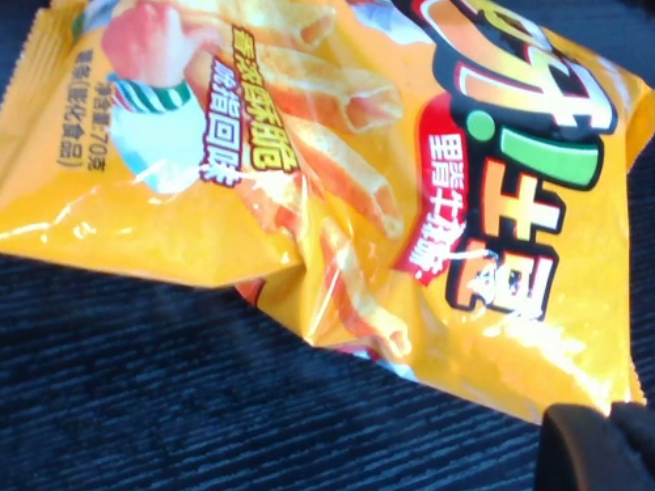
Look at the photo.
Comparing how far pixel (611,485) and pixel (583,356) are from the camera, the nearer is pixel (611,485).
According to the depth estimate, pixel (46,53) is 245 millimetres from the camera.
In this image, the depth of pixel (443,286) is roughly 252 millimetres.
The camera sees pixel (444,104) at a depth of 249 millimetres.
